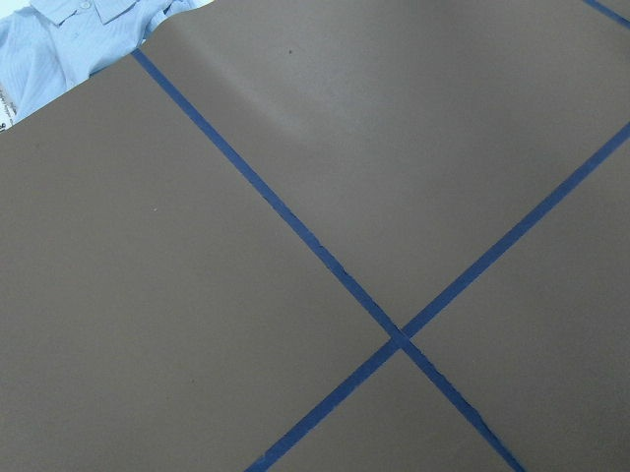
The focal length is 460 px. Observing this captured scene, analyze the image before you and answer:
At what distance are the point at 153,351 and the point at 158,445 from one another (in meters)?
0.070

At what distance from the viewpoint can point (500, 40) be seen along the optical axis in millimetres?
462

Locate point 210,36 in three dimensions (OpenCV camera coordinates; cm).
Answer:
(-11.1, -21.3, 48.3)

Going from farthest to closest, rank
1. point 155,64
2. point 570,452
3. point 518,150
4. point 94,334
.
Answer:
point 155,64, point 518,150, point 94,334, point 570,452

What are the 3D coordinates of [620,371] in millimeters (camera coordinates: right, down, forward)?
(226, 98, 338)

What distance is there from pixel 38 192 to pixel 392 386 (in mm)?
358

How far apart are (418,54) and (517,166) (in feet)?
0.501

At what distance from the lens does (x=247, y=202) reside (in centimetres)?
40.8

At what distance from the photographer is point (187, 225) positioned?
40.2 cm

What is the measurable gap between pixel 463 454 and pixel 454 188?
0.700 ft

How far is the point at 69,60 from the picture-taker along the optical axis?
0.560 meters

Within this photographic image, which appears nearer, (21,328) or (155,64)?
(21,328)

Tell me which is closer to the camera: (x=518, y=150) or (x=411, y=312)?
(x=411, y=312)

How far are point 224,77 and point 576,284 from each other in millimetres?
373

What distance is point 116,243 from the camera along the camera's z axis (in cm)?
39.9

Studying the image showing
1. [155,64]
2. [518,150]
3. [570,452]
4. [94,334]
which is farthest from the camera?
[155,64]

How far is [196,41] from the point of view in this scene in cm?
48.1

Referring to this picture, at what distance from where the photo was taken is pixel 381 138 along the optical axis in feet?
1.397

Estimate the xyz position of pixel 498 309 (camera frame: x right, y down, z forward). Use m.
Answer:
(0.144, 0.056, 0.360)

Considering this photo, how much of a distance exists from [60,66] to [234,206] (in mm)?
352

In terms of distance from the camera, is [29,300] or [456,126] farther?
[456,126]

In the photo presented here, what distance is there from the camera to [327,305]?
0.368m

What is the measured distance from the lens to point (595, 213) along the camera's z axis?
15.21 inches
